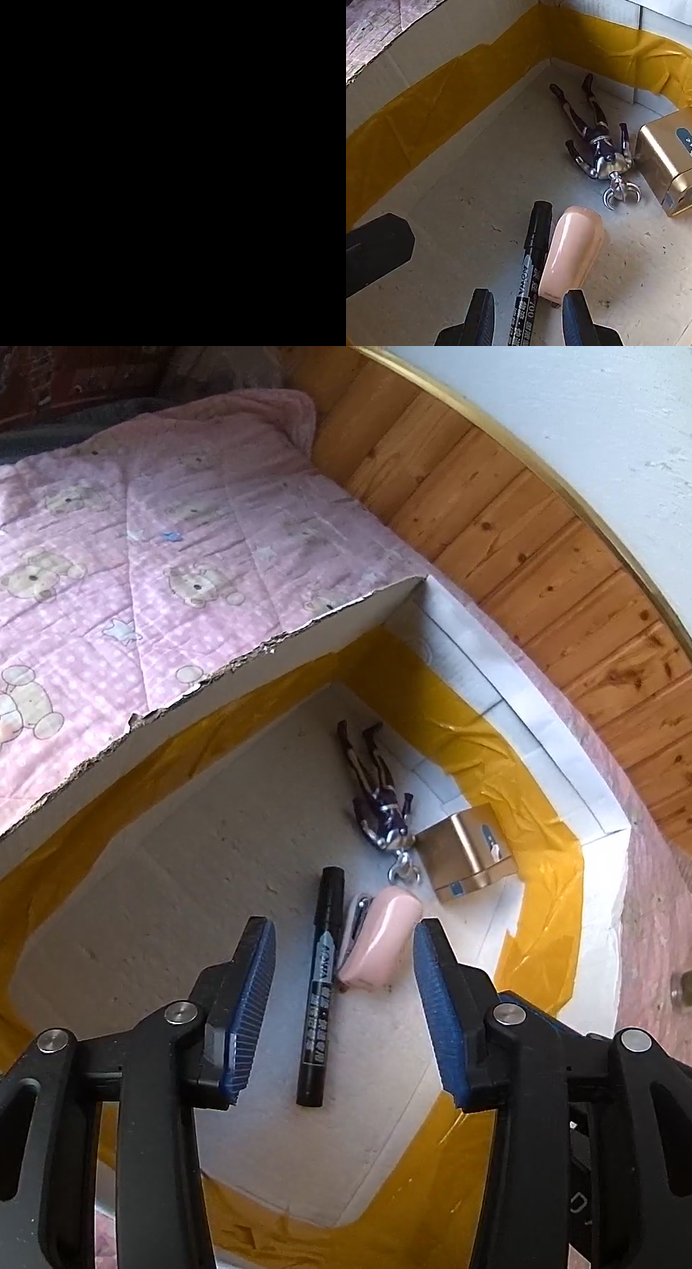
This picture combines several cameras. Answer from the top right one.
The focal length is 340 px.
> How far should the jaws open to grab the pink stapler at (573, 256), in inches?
1.1 inches
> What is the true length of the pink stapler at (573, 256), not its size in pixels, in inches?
2.3 inches
